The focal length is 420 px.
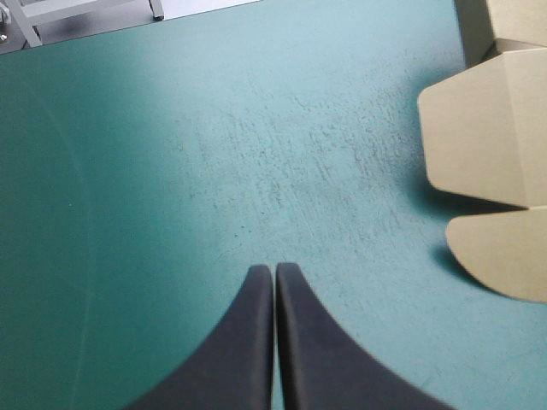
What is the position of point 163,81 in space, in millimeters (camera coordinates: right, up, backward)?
(-160, 155, -641)

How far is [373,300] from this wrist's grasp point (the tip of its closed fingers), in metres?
0.352

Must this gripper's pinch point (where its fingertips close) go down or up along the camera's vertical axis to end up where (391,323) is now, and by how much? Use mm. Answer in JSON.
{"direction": "down", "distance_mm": 110}

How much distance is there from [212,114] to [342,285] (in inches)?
11.82

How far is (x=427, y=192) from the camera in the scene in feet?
1.700

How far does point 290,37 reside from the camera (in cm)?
69.5

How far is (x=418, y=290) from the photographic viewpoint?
448mm

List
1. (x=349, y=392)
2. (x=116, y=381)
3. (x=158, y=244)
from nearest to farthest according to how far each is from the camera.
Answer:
(x=349, y=392) → (x=116, y=381) → (x=158, y=244)

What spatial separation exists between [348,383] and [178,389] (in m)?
0.025

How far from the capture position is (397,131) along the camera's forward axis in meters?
0.575

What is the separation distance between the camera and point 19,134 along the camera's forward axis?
58.7cm

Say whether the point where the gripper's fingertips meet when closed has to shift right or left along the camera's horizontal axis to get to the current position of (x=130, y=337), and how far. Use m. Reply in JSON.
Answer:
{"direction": "left", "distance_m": 0.142}

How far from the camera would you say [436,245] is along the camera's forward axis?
478mm

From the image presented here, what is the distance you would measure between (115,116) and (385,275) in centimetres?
42.0

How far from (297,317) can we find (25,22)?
225.5 cm

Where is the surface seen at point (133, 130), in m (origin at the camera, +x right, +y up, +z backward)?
(-0.188, 0.074, -0.587)

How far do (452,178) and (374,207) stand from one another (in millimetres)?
93

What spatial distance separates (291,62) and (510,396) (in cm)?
50.5

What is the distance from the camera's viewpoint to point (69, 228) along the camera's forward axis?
50.2 centimetres

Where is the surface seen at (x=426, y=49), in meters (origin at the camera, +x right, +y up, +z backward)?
(0.247, 0.213, -0.671)

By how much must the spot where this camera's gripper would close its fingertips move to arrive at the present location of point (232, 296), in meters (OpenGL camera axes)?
(-0.041, -0.089, -0.330)

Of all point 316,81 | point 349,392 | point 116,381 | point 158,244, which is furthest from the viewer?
point 316,81

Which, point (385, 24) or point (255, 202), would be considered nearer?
point (255, 202)

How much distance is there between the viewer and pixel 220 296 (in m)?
0.450

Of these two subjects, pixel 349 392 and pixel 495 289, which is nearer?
pixel 349 392

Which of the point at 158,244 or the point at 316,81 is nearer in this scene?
the point at 158,244

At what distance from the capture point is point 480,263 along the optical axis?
0.434 metres
